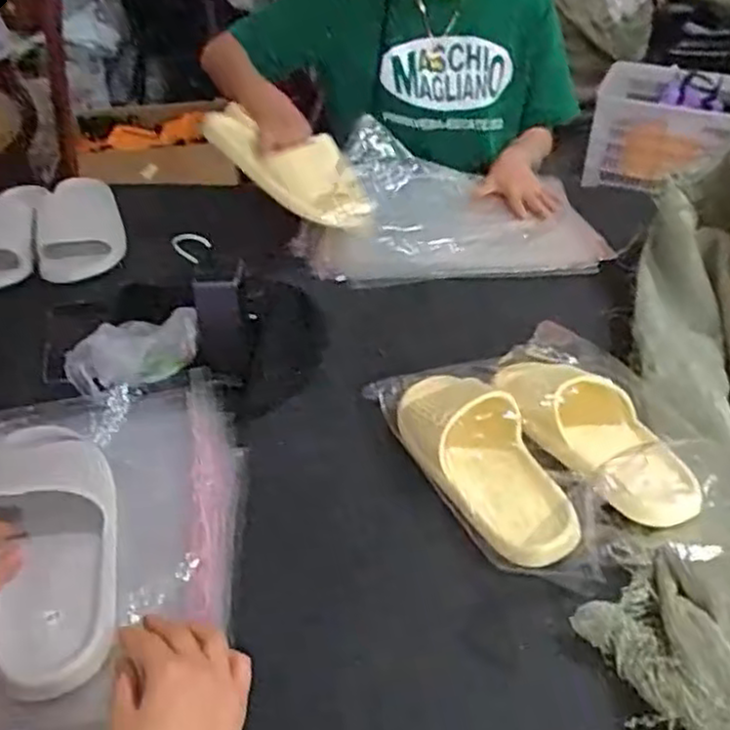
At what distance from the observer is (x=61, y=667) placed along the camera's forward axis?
1.704 ft

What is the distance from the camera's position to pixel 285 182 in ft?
3.184

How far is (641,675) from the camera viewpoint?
0.535 metres

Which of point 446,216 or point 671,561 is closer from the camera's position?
point 671,561

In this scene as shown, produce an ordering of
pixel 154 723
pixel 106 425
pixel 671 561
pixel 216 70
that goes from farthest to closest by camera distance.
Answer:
1. pixel 216 70
2. pixel 106 425
3. pixel 671 561
4. pixel 154 723

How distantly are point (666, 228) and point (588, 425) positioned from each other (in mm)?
360

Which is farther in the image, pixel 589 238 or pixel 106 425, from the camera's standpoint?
pixel 589 238

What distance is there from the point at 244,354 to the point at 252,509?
186 mm

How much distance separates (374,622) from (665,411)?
0.350 metres

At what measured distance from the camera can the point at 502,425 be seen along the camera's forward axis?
694 millimetres

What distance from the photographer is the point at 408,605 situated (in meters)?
0.631

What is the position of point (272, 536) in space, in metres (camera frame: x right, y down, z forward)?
(-0.085, 0.157, 0.680)

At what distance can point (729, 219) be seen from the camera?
0.985 metres

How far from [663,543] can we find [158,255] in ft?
2.408

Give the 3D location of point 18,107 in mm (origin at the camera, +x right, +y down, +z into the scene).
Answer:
(-837, -621, 1786)

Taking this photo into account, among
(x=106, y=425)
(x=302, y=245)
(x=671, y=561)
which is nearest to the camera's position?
(x=671, y=561)

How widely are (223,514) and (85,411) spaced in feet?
0.603

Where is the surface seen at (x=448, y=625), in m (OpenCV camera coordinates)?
(0.069, 0.215, 0.613)

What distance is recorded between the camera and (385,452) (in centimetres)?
74.6

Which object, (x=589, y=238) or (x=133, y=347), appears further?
(x=589, y=238)

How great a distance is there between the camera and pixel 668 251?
948mm

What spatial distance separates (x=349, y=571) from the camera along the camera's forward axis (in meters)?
0.657

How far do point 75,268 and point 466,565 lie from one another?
28.14 inches
